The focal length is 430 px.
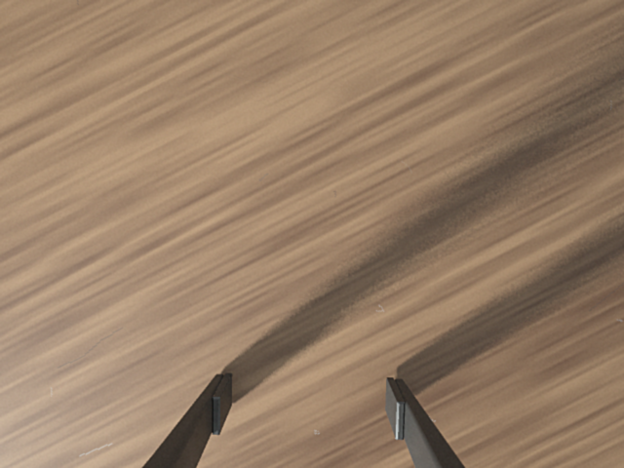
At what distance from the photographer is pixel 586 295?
138 mm

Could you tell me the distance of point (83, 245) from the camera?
0.436 ft

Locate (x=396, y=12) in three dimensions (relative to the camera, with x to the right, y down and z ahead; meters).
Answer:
(0.026, -0.067, 0.131)

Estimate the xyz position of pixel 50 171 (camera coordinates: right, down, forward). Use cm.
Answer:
(-7.9, -1.9, 13.1)

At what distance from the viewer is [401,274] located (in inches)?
5.35

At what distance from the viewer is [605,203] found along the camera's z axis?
0.136m

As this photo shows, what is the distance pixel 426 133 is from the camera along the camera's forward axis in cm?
13.4

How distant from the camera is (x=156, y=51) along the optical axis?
130 millimetres

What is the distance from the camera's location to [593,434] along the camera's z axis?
0.460ft

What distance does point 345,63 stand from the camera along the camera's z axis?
0.132 m

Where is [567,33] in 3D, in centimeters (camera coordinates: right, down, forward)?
(7.9, -6.2, 13.3)

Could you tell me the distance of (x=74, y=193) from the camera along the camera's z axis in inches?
5.19
